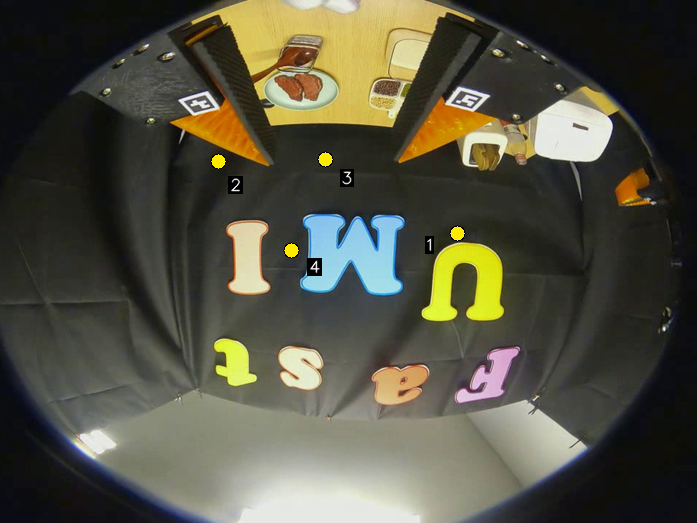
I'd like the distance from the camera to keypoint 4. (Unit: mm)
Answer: About 795 mm from the camera.
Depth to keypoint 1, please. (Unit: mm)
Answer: 745 mm.
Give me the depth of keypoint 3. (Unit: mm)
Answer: 753 mm from the camera.
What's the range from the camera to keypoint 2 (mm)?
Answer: Approximately 742 mm.
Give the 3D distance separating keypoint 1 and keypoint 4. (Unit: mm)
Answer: Best guess: 582 mm.
